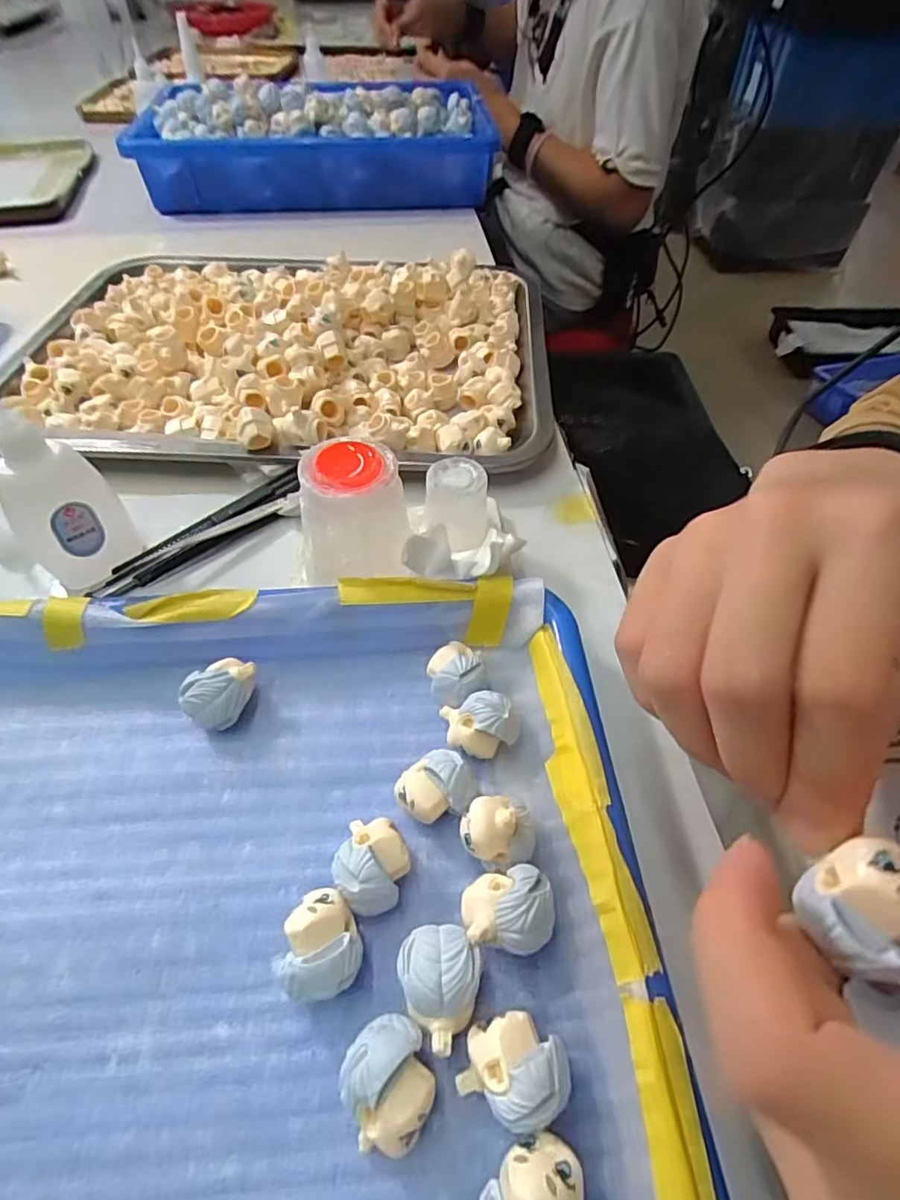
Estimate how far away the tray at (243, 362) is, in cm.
39.3
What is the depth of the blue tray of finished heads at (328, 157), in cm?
62.5
